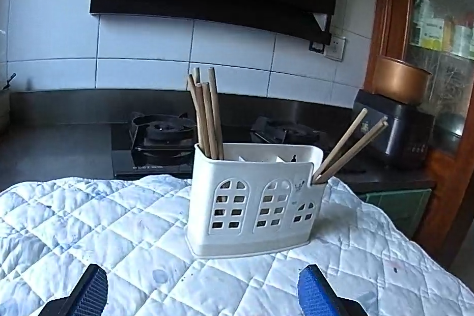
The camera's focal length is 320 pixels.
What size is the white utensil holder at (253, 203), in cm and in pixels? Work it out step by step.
Real size ≈ 15.7 cm
Edges: (256, 144), (256, 254)
Apparent size = 254 - 144 = 110 px
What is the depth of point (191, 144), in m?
0.864
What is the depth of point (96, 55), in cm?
96.5
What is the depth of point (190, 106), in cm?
111.2
